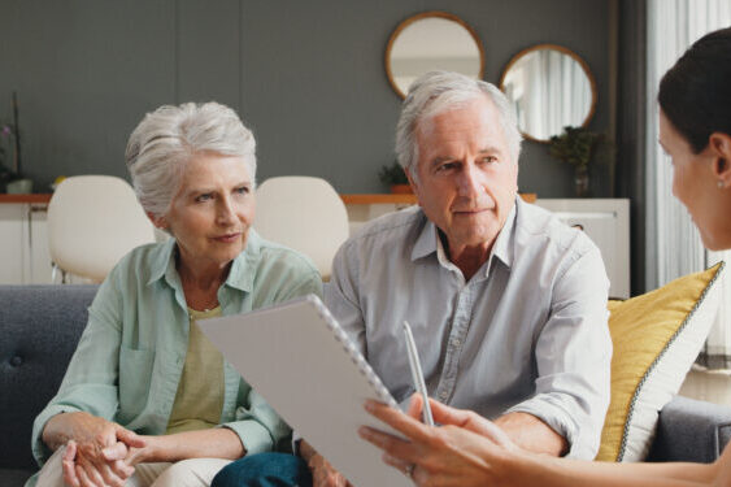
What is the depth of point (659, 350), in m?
1.611
